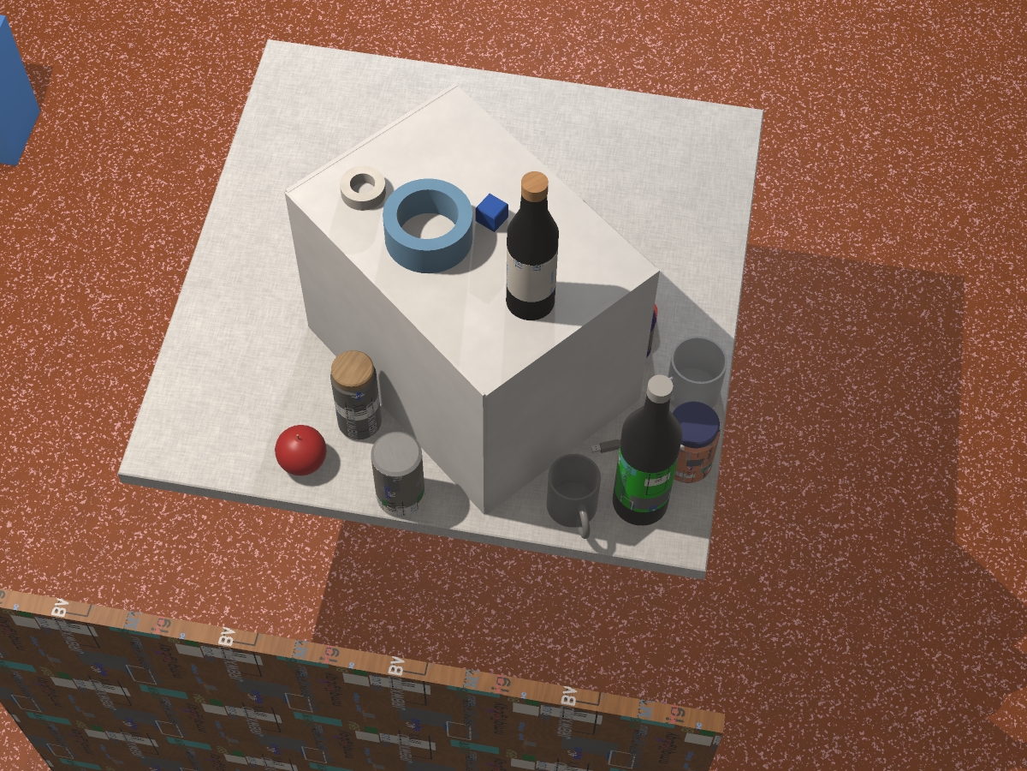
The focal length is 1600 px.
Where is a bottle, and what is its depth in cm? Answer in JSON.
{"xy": [531, 252], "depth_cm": 182.8}
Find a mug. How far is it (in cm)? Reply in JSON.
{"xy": [697, 371], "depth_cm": 227.5}
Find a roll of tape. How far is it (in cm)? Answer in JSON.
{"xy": [428, 202], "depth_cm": 201.1}
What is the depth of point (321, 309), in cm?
221.1
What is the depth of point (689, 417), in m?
2.11
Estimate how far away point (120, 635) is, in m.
1.64
